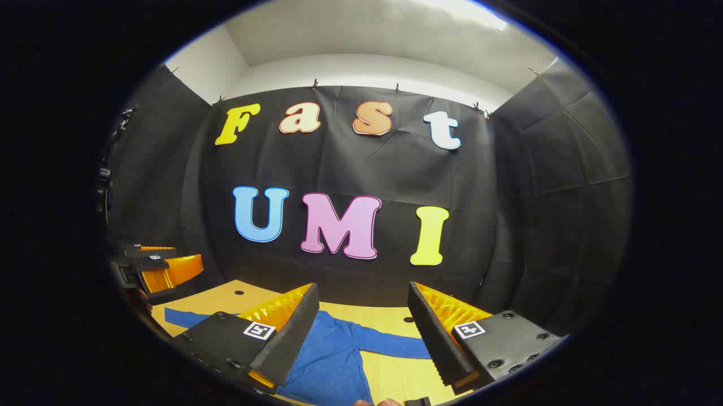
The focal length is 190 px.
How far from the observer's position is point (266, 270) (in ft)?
2.663

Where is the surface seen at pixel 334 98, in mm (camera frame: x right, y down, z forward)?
(-186, -803, 968)

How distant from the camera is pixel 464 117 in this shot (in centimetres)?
103.6

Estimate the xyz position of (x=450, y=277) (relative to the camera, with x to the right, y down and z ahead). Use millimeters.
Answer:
(489, 442, 858)

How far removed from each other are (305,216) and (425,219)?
59.8 cm

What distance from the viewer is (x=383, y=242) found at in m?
0.860

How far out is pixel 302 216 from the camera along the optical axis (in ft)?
2.785

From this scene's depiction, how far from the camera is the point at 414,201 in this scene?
89.2cm

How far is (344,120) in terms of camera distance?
3.089ft

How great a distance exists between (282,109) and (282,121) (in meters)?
0.124

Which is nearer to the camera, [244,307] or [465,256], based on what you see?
[244,307]

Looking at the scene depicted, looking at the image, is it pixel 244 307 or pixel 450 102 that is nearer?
pixel 244 307

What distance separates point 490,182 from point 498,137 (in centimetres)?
43.7

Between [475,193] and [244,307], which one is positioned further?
[475,193]

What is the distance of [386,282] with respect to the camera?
0.850m

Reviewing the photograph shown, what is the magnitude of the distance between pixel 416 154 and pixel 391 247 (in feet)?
1.896

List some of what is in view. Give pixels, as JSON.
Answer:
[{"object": "wooden table", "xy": [389, 373]}]

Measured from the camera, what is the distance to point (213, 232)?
79.5 centimetres
